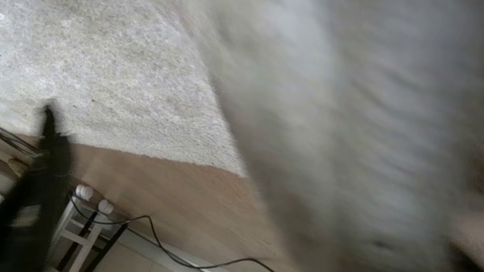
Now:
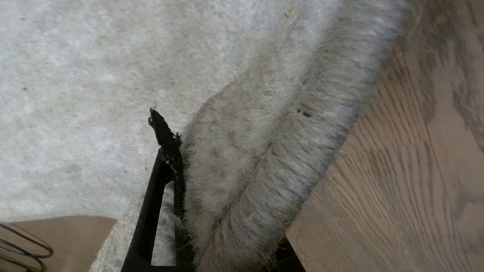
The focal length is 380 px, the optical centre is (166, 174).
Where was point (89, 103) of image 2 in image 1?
[3, 45]
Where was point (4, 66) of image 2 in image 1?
out of view
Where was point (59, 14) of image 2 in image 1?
out of view
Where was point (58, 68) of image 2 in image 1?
out of view
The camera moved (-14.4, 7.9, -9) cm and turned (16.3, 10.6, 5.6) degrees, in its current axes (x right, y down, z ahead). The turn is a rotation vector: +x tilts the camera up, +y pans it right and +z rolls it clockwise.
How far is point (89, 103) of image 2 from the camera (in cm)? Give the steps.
Same point in image 1: (3, 45)
Lens distortion: small
Corrected for the turn = (3, 45) rotated by (-16.3, -10.6, -5.6) degrees = (-85, 171)
Parallax in x = -85 - 89 = -174 px
Pixels from centre = -85 - 166 = -251 px
Depth = (focal length * move right - pixels from centre * move ahead) / parallax = (380 * (-14.4) - (-251) * (-9)) / (-174) = (-5472 - 2259) / (-174) = -7731 / (-174) = 44.4 cm
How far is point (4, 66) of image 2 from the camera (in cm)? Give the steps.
Same point in image 1: out of view, so can't triangulate
Estimated depth ~ 43.4 cm
